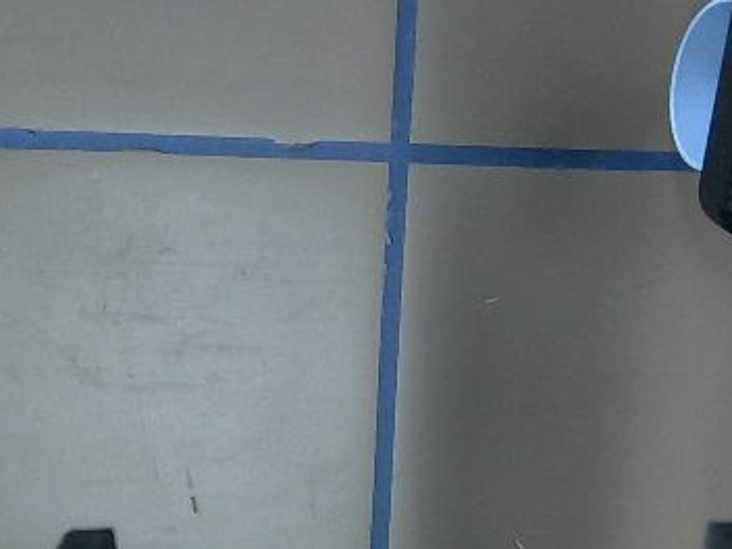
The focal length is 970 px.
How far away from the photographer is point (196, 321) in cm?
50.7

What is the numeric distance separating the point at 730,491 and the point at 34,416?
372 millimetres

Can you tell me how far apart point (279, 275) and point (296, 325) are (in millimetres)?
28

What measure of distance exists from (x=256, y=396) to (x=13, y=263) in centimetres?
14.5

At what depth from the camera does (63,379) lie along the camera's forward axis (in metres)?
0.514

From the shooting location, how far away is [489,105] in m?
0.485

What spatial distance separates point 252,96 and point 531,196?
14.8 cm

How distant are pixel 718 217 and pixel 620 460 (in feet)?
0.800

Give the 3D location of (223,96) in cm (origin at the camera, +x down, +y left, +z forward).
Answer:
(-8.9, 7.1, 48.9)

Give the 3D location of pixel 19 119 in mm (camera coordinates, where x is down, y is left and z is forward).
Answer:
(-79, 176, 493)

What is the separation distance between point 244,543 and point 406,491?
94mm

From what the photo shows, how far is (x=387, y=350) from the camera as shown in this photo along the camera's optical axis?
50.6 centimetres

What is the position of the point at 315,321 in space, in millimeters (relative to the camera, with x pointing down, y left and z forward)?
(24, 27, 505)

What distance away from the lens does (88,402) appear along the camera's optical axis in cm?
51.6

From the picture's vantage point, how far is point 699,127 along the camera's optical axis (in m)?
0.467

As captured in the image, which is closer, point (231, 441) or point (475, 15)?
point (475, 15)

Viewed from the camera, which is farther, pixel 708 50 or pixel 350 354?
pixel 350 354

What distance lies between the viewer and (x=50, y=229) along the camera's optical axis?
502mm

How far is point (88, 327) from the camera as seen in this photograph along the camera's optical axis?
509mm

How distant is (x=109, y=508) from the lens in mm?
524
